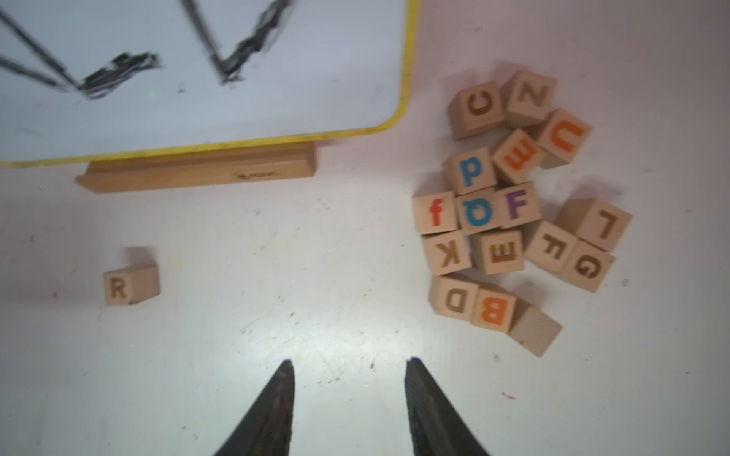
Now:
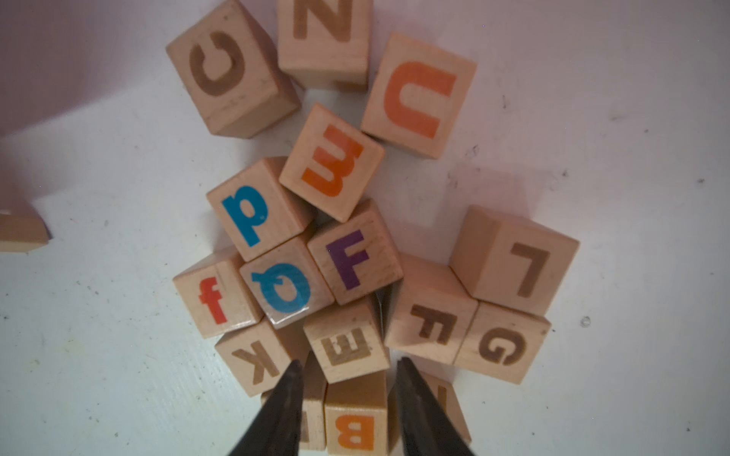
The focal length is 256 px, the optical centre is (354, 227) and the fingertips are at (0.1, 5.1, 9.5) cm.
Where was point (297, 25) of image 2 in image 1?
[520, 96]
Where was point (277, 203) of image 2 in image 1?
[487, 168]
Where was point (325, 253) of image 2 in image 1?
[504, 198]
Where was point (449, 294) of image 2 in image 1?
[565, 231]
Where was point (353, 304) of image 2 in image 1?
[510, 230]
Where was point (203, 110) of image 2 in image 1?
[465, 120]
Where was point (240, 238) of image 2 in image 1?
[462, 181]
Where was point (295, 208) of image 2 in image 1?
[494, 172]
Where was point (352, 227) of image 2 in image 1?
[521, 187]
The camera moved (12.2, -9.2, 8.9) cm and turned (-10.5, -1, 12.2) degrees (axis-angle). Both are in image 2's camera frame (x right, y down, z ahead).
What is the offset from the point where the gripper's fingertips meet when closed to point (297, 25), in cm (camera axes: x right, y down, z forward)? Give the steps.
In image 1: (520, 96)
Lens distortion: small
Corrected for the turn = (520, 96) rotated by (10.5, 1, -12.2) degrees = (508, -12)
Parallax in x = 508 - 297 = 211 px
Pixels from centre = 508 - 354 = 154 px
Depth = (focal length · move right - pixels from centre · move ahead) / parallax = (256 · 12.2 - 154 · 8.9) / 211 = (3123.2 - 1370.6) / 211 = 1752.6 / 211 = 8.3 cm
Right of the camera ≈ -1.8 cm
Down from the camera ≈ -6.1 cm
Offset = (right, down, depth) - fingertips = (-1.8, -6.1, 8.3) - (0.1, 5.1, 9.5) = (-1.9, -11.2, -1.2) cm
Is that point where the fingertips would close? no
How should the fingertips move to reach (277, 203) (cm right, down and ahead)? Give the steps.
In image 1: (487, 168)
Lens distortion: small
Corrected for the turn = (487, 168) rotated by (10.5, 1, -12.2) degrees = (481, 85)
Parallax in x = 481 - 277 = 204 px
Pixels from centre = 481 - 354 = 127 px
Depth = (focal length · move right - pixels from centre · move ahead) / parallax = (256 · 12.2 - 127 · 8.9) / 204 = (3123.2 - 1130.3) / 204 = 1992.9 / 204 = 9.8 cm
Right of the camera = (x - centre x) · depth / focal length = (277 - 354) · 9.8 / 256 = -2.9 cm
Down from the camera = (y - centre y) · depth / focal length = (203 - 227) · 9.8 / 256 = -0.9 cm
Offset = (right, down, depth) - fingertips = (-2.9, -0.9, 9.8) - (0.1, 5.1, 9.5) = (-3.0, -6.0, 0.3) cm
Is that point where the fingertips would close? no
